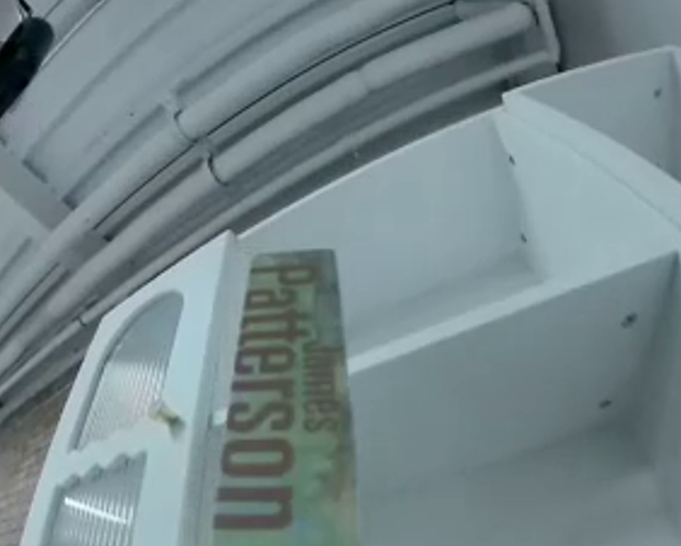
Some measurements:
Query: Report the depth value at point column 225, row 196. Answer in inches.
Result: 46.4 inches.
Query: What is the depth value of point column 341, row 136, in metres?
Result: 1.135 metres.
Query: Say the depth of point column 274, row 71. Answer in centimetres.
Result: 96.5 centimetres.
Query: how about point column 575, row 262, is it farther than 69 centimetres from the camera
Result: Nope.
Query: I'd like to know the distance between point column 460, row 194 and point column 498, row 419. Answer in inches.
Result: 12.9 inches.
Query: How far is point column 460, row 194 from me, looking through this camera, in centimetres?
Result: 53.6 centimetres.
